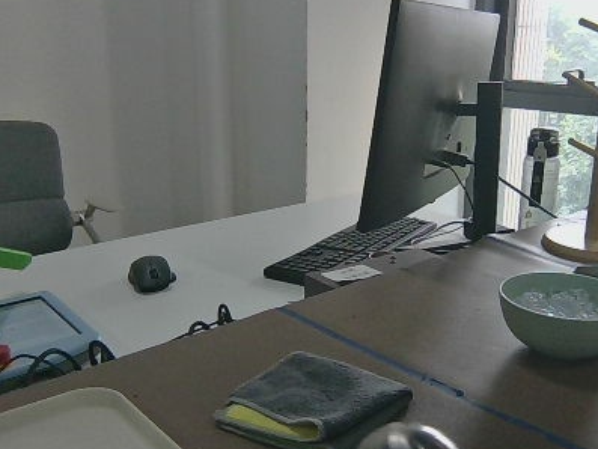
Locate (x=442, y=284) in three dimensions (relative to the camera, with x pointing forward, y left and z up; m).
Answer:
(0.884, -0.183, -0.076)

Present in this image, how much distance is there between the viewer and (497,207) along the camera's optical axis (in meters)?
1.192

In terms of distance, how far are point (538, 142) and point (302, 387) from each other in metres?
0.910

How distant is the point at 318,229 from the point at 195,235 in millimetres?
262

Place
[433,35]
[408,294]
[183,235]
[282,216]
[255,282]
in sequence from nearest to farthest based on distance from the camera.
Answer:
[408,294]
[433,35]
[255,282]
[183,235]
[282,216]

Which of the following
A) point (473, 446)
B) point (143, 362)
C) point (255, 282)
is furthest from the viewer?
point (255, 282)

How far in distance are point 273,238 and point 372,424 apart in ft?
3.085

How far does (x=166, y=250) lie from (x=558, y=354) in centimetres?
89.9

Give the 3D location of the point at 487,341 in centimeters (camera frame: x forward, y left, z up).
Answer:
(71.6, -19.6, -12.2)

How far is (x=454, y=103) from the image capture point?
1.176 m

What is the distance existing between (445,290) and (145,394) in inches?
15.72

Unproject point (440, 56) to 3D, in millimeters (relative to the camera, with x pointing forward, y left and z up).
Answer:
(1076, -219, 261)

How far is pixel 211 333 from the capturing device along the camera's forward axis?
74.4 cm

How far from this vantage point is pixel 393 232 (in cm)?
144.3

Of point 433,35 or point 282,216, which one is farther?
point 282,216

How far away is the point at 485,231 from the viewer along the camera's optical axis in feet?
3.861

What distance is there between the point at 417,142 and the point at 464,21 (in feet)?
0.826

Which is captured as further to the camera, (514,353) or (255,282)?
(255,282)

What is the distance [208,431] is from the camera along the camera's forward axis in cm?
56.3

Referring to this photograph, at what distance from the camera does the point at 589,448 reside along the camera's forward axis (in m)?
0.524

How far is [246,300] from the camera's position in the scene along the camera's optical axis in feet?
3.690

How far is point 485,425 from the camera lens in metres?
0.559
